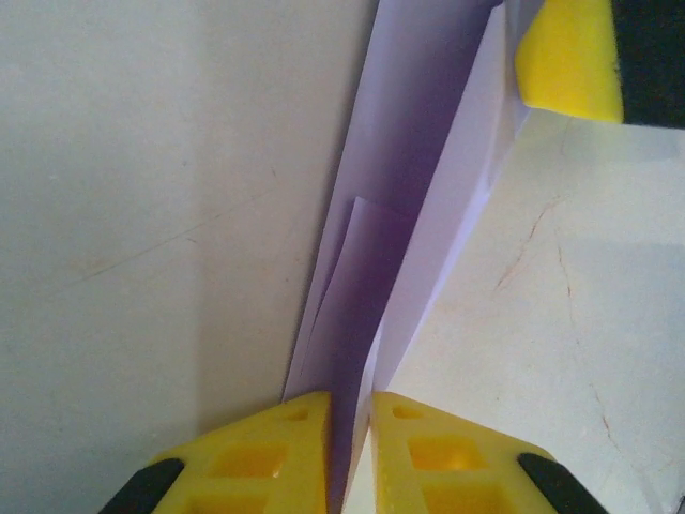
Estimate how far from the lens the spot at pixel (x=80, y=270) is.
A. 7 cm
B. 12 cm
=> A. 7 cm
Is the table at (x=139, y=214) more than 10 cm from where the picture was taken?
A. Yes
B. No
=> B. No
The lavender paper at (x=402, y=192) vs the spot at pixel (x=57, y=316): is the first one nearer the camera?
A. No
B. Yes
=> A. No
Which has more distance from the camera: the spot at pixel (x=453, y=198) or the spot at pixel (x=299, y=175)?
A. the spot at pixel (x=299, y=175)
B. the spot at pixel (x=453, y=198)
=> B. the spot at pixel (x=453, y=198)
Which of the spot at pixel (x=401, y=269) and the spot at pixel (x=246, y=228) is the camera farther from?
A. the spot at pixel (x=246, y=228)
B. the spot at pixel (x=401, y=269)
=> B. the spot at pixel (x=401, y=269)
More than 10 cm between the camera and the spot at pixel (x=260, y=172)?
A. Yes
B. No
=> B. No
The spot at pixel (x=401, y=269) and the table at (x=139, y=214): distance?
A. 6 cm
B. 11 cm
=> A. 6 cm
